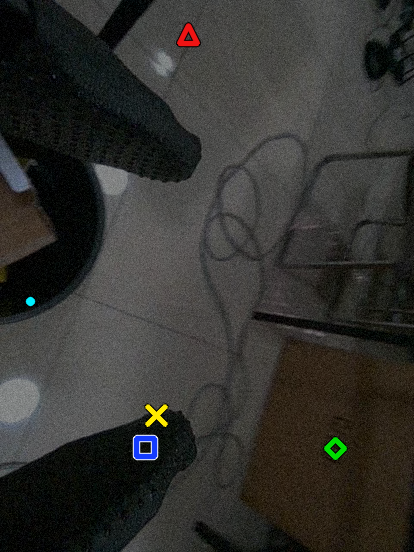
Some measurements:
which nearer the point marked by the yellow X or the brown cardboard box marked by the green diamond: point marked by the yellow X
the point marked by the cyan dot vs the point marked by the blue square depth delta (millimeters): 334
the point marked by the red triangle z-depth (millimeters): 837
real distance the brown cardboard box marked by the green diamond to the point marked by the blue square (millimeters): 943
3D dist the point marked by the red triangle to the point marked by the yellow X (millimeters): 964
